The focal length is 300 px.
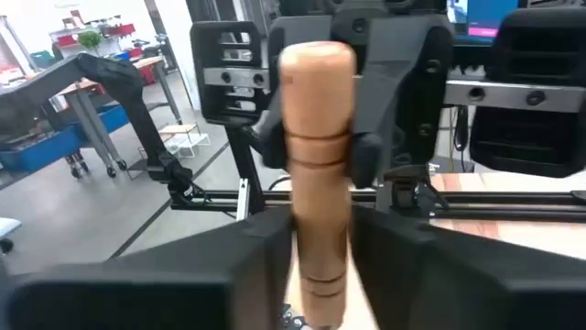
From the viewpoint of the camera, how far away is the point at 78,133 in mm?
3027

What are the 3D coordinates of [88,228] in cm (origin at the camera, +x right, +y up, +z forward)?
(-163.5, -49.1, 234.6)

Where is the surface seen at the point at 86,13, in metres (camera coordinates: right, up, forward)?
(-2.457, 1.821, 3.491)

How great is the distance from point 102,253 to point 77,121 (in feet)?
5.558

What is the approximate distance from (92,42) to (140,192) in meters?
1.900

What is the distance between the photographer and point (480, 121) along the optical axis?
0.135 m

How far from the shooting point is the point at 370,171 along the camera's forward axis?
0.087 meters

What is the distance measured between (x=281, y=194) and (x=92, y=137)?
3021 mm

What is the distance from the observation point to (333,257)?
0.096m

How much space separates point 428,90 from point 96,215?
2968mm

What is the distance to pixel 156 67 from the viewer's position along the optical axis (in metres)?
3.919

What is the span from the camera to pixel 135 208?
2.488 metres

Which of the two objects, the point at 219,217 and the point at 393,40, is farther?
the point at 219,217

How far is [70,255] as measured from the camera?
2.081m

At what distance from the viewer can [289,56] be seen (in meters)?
0.071

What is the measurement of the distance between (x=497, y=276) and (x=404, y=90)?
90mm

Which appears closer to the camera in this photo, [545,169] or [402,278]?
[402,278]

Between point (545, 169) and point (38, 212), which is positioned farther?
point (38, 212)

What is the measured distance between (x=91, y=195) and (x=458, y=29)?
3210mm

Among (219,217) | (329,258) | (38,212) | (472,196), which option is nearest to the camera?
(329,258)

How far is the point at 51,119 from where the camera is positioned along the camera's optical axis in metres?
2.908

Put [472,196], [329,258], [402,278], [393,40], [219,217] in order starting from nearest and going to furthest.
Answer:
[402,278] < [329,258] < [393,40] < [472,196] < [219,217]

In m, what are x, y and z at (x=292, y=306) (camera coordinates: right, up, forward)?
(-0.002, -0.243, 0.516)
